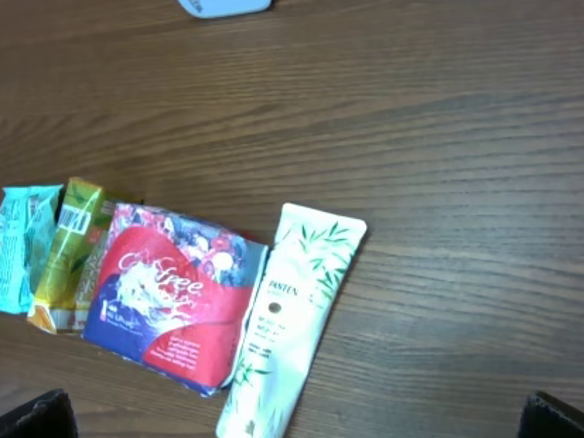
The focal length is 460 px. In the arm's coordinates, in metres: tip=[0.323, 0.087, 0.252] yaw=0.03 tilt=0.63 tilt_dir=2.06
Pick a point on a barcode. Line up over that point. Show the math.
Barcode: pixel (74, 216)
Going straight down, the gripper lands at: (405, 337)
Offset right in the picture ≈ -0.263 m
Offset up in the picture ≈ 0.097 m
Picture right, in the arm's axes = (cos(yaw), sin(yaw)) = (cos(0.03), sin(0.03)) = (1.000, 0.030)
Picture up, in the arm's axes = (-sin(yaw), cos(yaw)) = (-0.030, 1.000)
Move = offset right * picture right + offset up * picture up = -0.263 * (1.000, 0.030) + 0.097 * (-0.030, 1.000) = (-0.266, 0.089) m
New position = tip + move = (0.323, 0.087) + (-0.266, 0.089) = (0.057, 0.176) m
Distance to move = sqrt((-0.266)^2 + 0.089^2) = 0.280 m
Lined up to begin with (within 0.02 m)? 0.280 >= 0.02, so no
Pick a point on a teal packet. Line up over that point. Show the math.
Teal packet: pixel (26, 219)
Going straight down, the gripper lands at: (405, 337)
Offset right in the picture ≈ -0.362 m
Offset up in the picture ≈ 0.107 m
Picture right, in the arm's axes = (cos(yaw), sin(yaw)) = (cos(0.03), sin(0.03)) = (1.000, 0.030)
Picture up, in the arm's axes = (-sin(yaw), cos(yaw)) = (-0.030, 1.000)
Move = offset right * picture right + offset up * picture up = -0.362 * (1.000, 0.030) + 0.107 * (-0.030, 1.000) = (-0.365, 0.096) m
New position = tip + move = (0.323, 0.087) + (-0.365, 0.096) = (-0.042, 0.183) m
Distance to move = sqrt((-0.365)^2 + 0.096^2) = 0.377 m
Lined up to begin with (within 0.02 m)? 0.377 >= 0.02, so no
